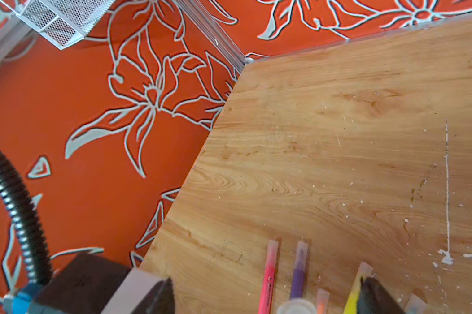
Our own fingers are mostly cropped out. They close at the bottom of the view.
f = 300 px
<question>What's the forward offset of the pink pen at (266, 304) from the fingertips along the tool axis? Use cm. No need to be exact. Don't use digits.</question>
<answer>Twenty-one centimetres</answer>
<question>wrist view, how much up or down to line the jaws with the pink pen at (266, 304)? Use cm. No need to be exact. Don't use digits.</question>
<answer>Down: thirty-one centimetres</answer>
